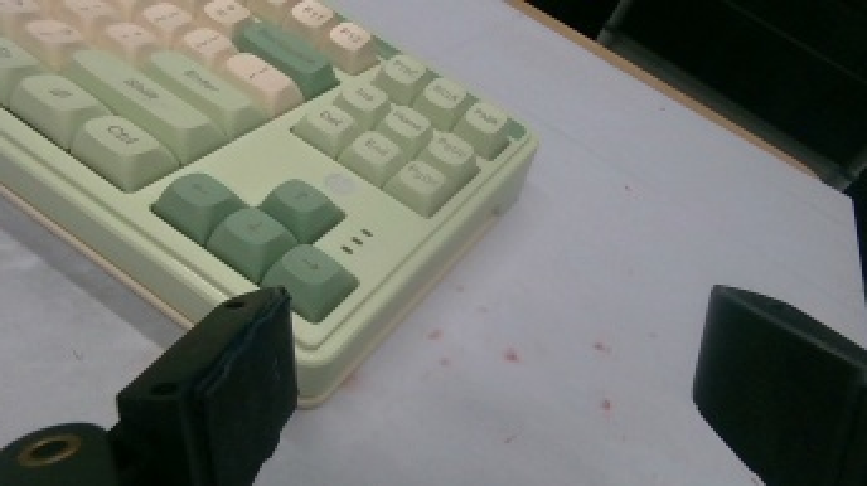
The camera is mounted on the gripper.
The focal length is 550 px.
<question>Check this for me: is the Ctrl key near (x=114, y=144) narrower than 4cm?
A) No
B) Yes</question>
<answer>B) Yes</answer>
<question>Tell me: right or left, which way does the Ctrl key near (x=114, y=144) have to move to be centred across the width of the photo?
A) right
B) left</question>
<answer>A) right</answer>
